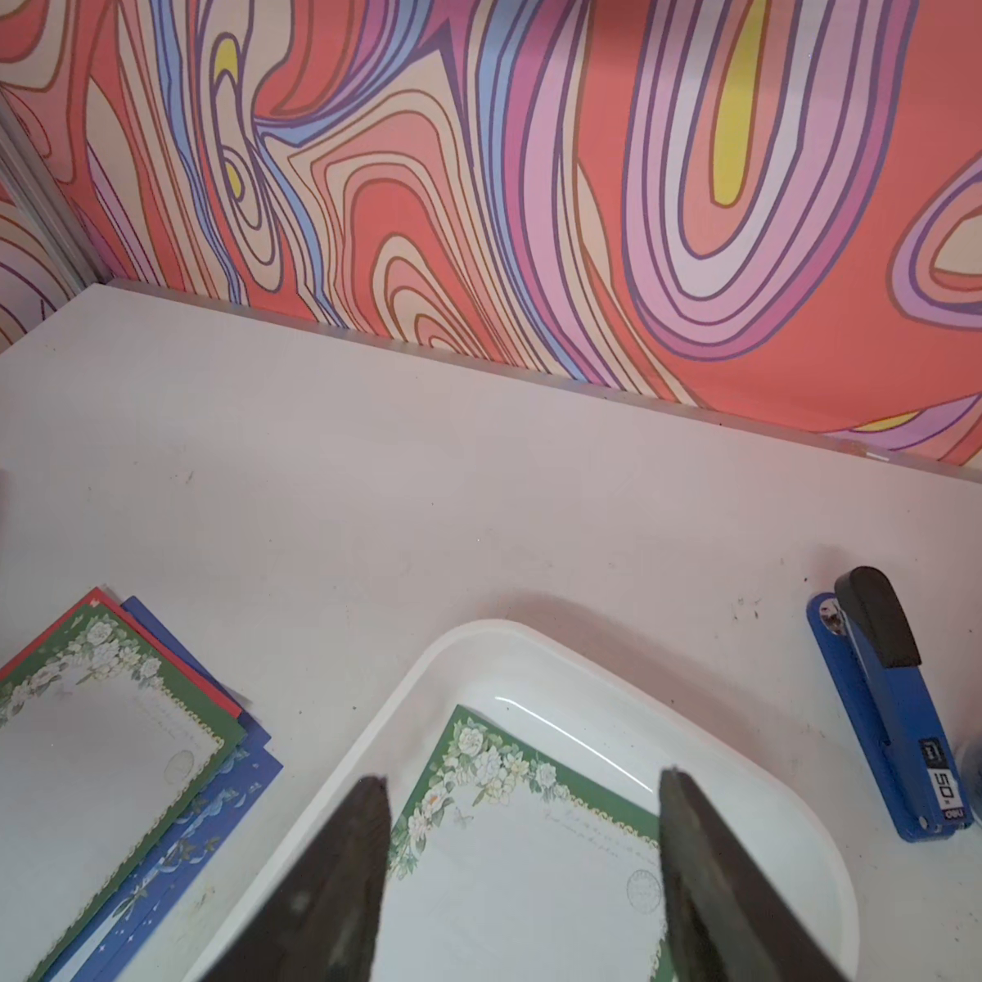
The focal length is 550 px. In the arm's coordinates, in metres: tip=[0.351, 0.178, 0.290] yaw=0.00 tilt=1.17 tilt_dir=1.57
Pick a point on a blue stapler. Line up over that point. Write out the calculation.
Blue stapler: pixel (892, 705)
Going straight down, the gripper lands at: (521, 933)
Gap right in the image ≈ 0.233 m
Gap up in the image ≈ 0.109 m
Image right, in the arm's axes = (cos(yaw), sin(yaw)) = (cos(0.00), sin(0.00)) = (1.000, 0.000)
Image up, in the arm's axes = (-sin(yaw), cos(yaw)) = (0.000, 1.000)
Move = gap right × image right + gap up × image up = 0.233 × (1.000, 0.000) + 0.109 × (0.000, 1.000) = (0.233, 0.109) m
Target = tip + move = (0.351, 0.178) + (0.233, 0.109) = (0.584, 0.287) m
Length of the move = √(0.233² + 0.109²) = 0.257 m
Already lined up (within 0.02 m)? 0.257 ≥ 0.02, so no
